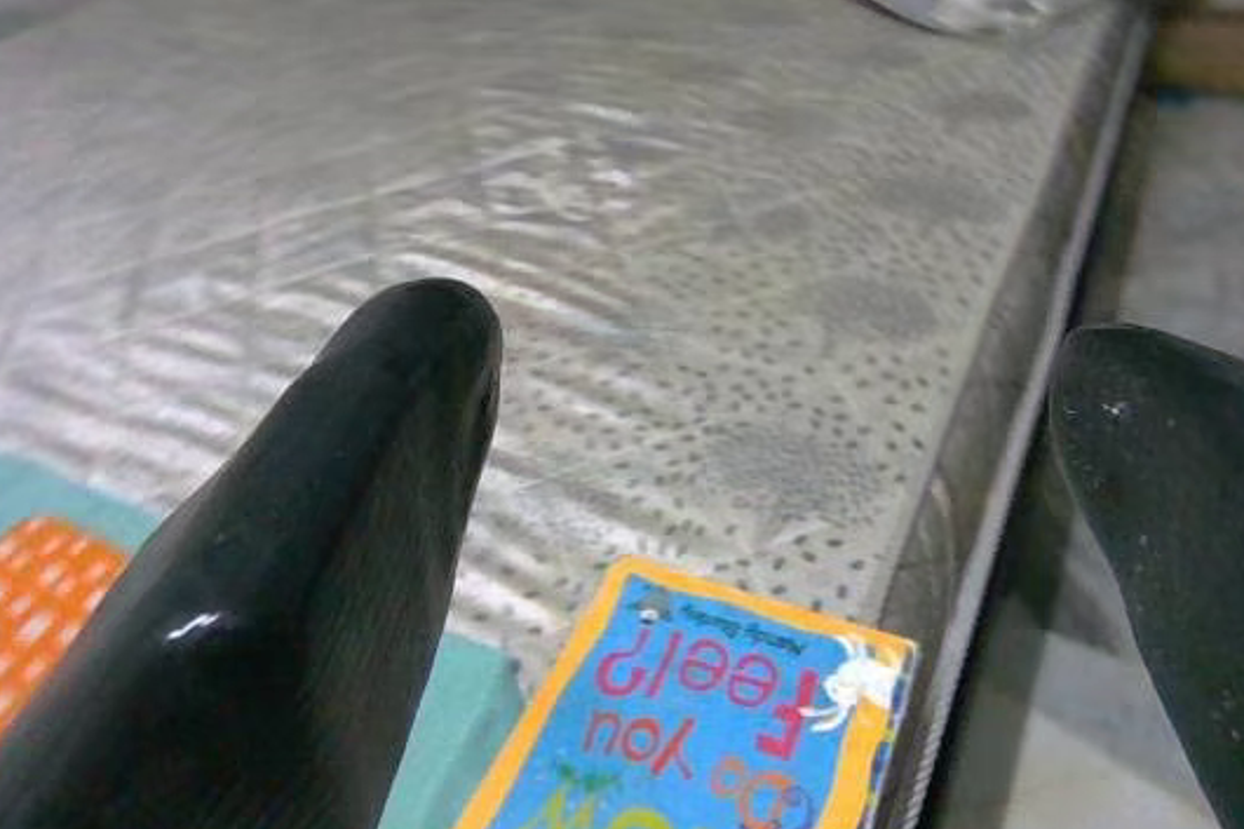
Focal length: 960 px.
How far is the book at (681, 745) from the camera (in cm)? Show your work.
Physical span ≈ 17.0 cm
Endpoints: (531, 702), (873, 802)
Span in pixels = √((873 − 531)² + (802 − 702)²) = 356 px
Distance from the camera = focal length × physical span / span in pixels = 960 × 17.0 / 356 = 45.8 cm
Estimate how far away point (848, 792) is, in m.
0.423
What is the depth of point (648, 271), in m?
0.740
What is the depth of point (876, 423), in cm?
60.0
